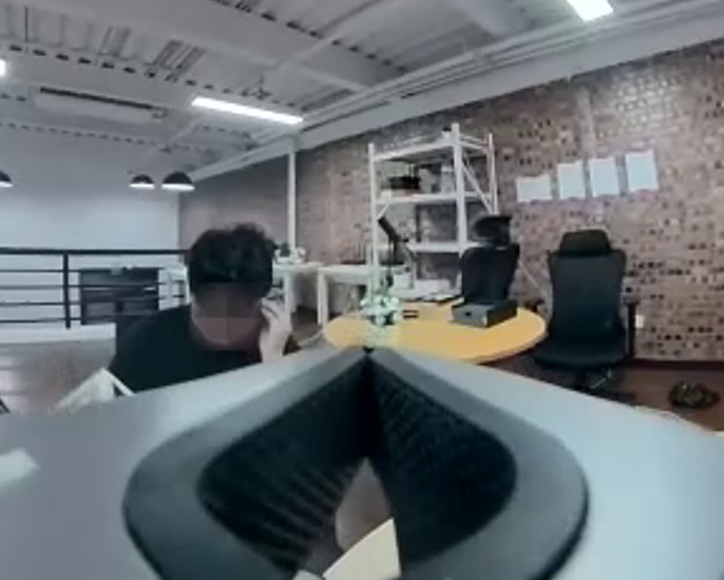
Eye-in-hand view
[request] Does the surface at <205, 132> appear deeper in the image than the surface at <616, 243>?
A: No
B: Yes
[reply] B
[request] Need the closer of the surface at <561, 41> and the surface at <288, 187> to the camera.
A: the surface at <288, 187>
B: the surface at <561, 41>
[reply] B
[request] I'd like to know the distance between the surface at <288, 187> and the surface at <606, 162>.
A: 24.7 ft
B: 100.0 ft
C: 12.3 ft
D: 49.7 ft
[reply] C
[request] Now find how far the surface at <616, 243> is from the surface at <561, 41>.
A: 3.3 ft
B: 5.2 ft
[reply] B
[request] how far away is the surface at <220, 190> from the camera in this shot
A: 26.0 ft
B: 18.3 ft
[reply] B
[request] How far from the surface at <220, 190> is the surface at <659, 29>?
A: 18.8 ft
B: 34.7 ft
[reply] A
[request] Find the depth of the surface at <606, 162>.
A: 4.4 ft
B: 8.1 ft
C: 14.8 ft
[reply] B
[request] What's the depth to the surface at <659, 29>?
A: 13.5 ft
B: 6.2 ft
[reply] B
